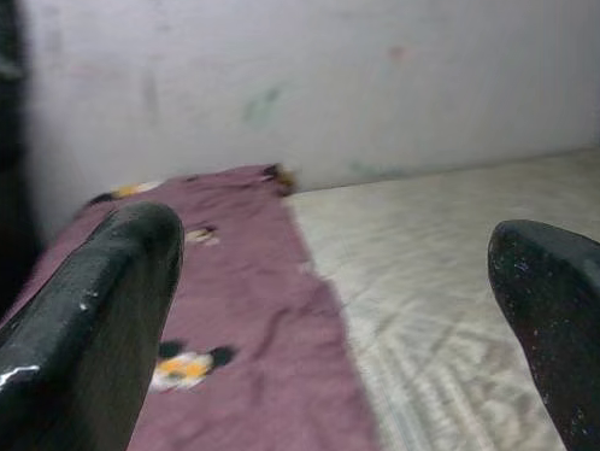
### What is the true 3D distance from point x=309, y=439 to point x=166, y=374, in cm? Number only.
26

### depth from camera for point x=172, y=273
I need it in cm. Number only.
10

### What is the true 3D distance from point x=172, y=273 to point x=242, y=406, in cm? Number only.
59

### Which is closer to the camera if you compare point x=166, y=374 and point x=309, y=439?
point x=309, y=439

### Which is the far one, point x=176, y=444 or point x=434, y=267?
point x=434, y=267

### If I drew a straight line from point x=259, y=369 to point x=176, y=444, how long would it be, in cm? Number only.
15

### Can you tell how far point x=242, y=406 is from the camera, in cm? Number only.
64

